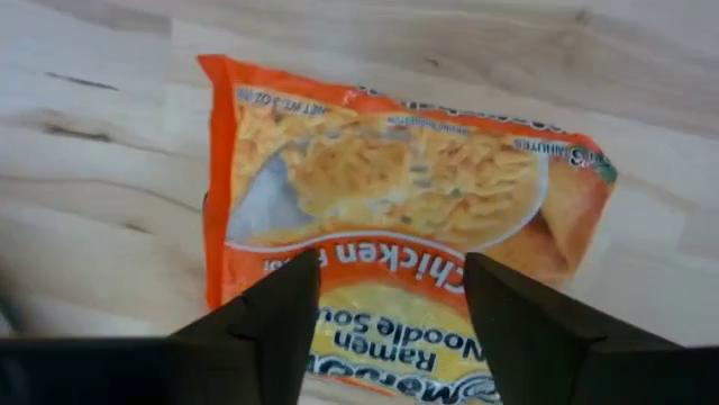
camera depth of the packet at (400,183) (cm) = 12
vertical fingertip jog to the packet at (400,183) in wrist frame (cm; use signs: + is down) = -2
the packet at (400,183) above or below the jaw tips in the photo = above
